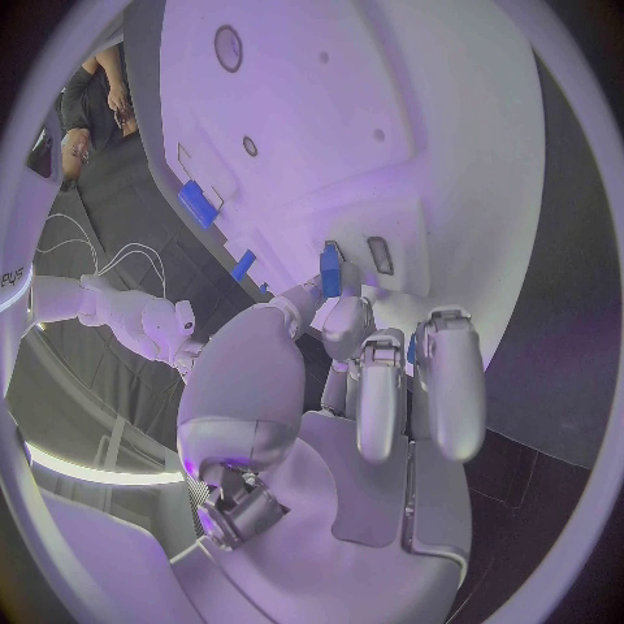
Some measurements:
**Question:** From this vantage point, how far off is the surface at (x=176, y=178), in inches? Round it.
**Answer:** around 10 inches

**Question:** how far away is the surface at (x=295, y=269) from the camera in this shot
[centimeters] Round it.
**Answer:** around 20 centimeters

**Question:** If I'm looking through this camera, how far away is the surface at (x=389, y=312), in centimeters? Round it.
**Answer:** around 15 centimeters

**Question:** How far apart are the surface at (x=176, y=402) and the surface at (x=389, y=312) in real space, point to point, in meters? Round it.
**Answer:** around 1.32 meters

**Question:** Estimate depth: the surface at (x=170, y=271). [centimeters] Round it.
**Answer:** around 76 centimeters

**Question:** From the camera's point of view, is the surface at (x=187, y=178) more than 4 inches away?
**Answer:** yes

